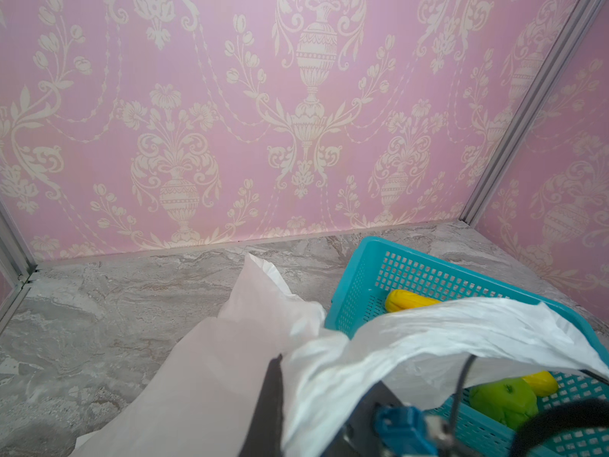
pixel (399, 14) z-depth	0.513m
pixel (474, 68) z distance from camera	0.635m
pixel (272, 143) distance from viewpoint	0.563m
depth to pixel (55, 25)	0.347m
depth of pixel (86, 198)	0.486m
